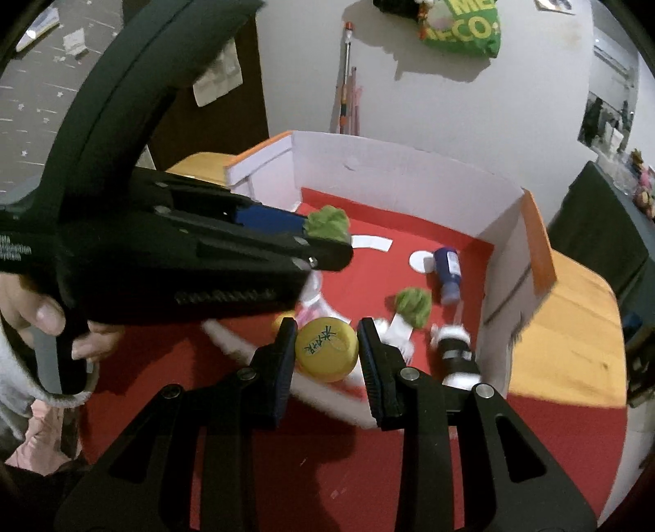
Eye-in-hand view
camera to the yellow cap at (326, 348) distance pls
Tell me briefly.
Close to 10.9 cm.

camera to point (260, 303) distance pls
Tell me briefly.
Close to 7.4 cm.

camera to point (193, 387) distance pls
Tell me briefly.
Close to 18.2 cm.

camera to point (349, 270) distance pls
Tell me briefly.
Close to 26.6 cm.

